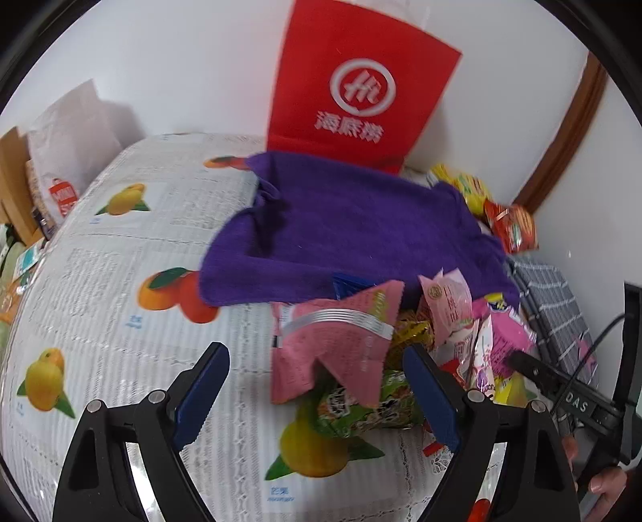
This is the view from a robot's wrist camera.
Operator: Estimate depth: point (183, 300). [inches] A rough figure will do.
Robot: 7 in
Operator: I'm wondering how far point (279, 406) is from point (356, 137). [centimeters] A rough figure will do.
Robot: 35 cm
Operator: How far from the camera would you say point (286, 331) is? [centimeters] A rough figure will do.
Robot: 16 cm
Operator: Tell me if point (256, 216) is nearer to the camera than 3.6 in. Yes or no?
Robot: no
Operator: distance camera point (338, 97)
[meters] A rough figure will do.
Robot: 0.26 m
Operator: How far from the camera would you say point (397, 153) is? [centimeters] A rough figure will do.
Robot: 34 cm
